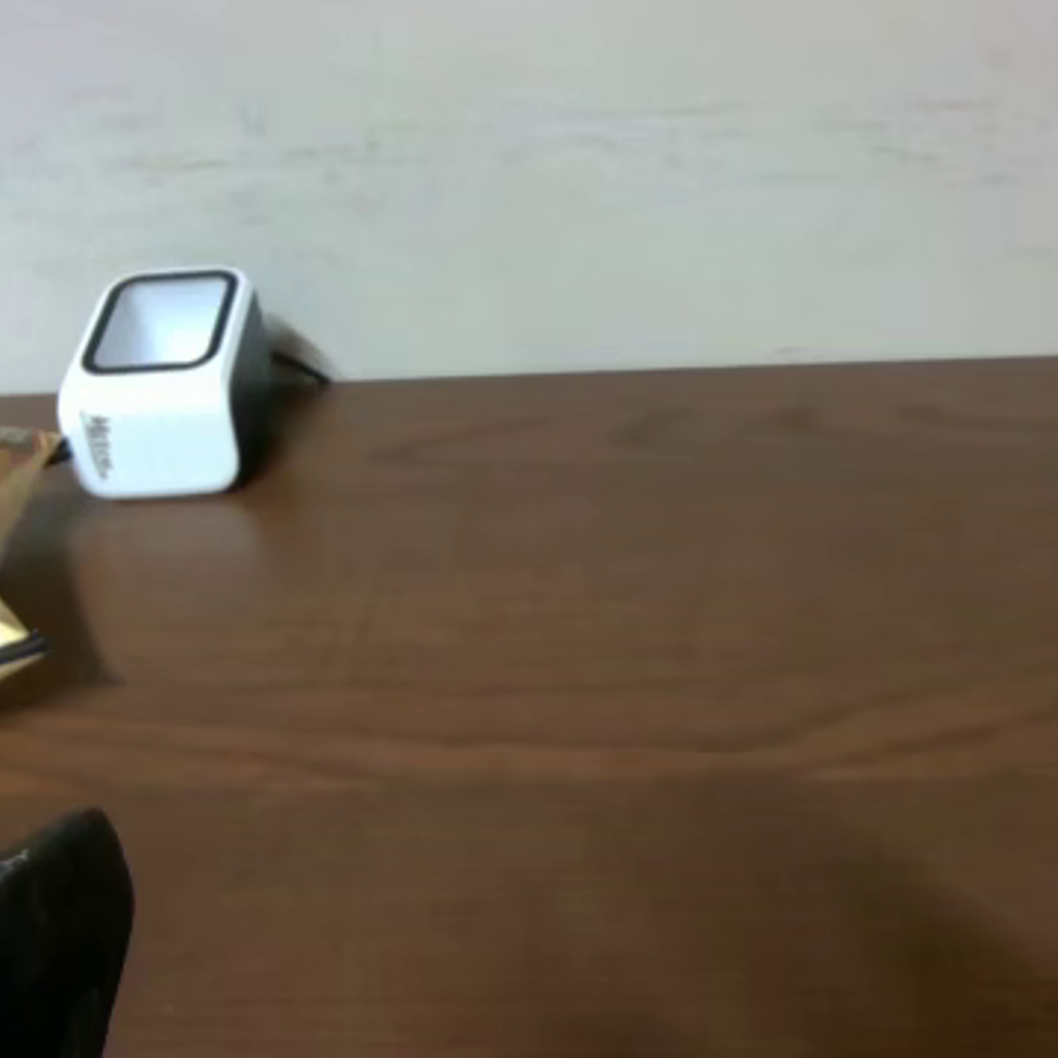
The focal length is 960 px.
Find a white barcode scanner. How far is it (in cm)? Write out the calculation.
Pixel: (163, 409)
Edge pixels: (64, 389), (272, 377)
Apparent span = sqrt((272 - 64)^2 + (389 - 377)^2) = 208 px
True span: about 10.8 cm
Depth = focal length * true span / apparent span = 960 * 10.8 / 208 = 49.8 cm
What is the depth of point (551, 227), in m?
0.562
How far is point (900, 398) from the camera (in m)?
0.555
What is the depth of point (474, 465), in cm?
51.0
